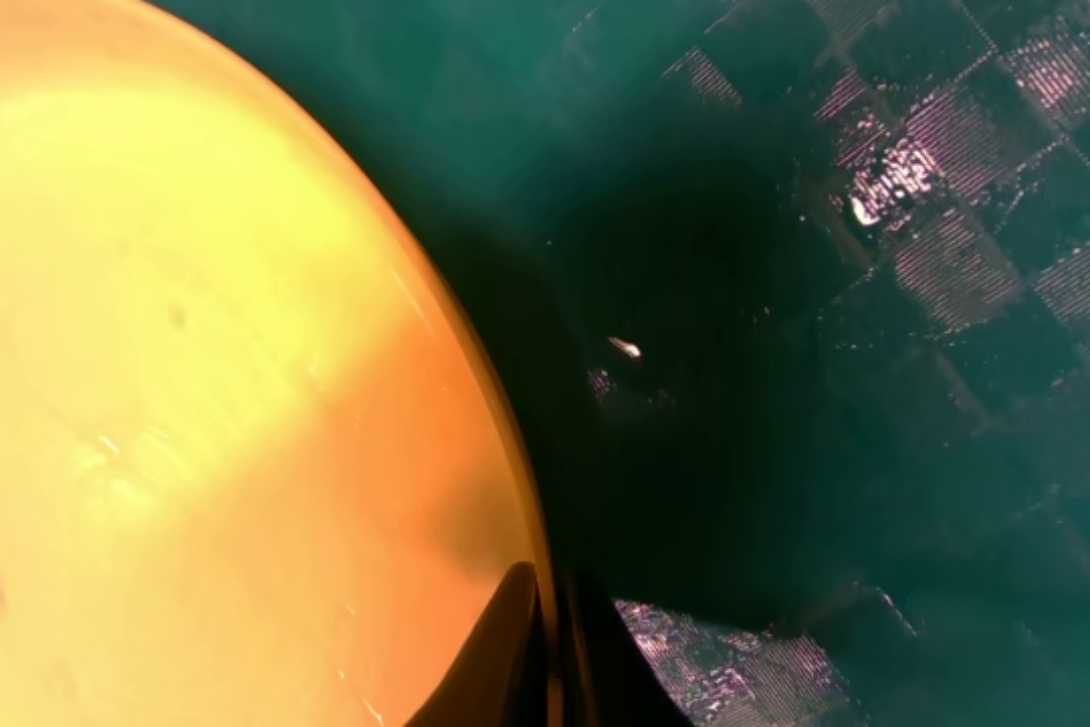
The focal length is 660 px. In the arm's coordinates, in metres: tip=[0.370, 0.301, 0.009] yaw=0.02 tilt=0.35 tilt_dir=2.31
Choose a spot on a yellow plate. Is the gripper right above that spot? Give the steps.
Yellow plate: pixel (174, 404)
Going straight down, the gripper lands at: (565, 564)
Error right in the image ≈ -0.072 m
Error up in the image ≈ 0.022 m
Image right, in the arm's axes = (cos(yaw), sin(yaw)) = (cos(0.02), sin(0.02)) = (1.000, 0.020)
Image up, in the arm's axes = (-sin(yaw), cos(yaw)) = (-0.020, 1.000)
Move = error right * image right + error up * image up = -0.072 * (1.000, 0.020) + 0.022 * (-0.020, 1.000) = (-0.072, 0.021) m
Goal = tip + move = (0.370, 0.301) + (-0.072, 0.021) = (0.298, 0.322) m
Distance to move = sqrt((-0.072)^2 + 0.021^2) = 0.075 m
Lined up (within 0.02 m)? 0.075 >= 0.02, so no
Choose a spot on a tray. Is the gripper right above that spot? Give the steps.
Tray: pixel (212, 384)
Going straight down, the gripper lands at: (565, 564)
Error right in the image ≈ -0.062 m
Error up in the image ≈ 0.027 m
Image right, in the arm's axes = (cos(yaw), sin(yaw)) = (cos(0.02), sin(0.02)) = (1.000, 0.020)
Image up, in the arm's axes = (-sin(yaw), cos(yaw)) = (-0.020, 1.000)
Move = error right * image right + error up * image up = -0.062 * (1.000, 0.020) + 0.027 * (-0.020, 1.000) = (-0.063, 0.026) m
Goal = tip + move = (0.370, 0.301) + (-0.063, 0.026) = (0.307, 0.327) m
Distance to move = sqrt((-0.063)^2 + 0.026^2) = 0.068 m
Lined up (within 0.02 m)? 0.068 >= 0.02, so no
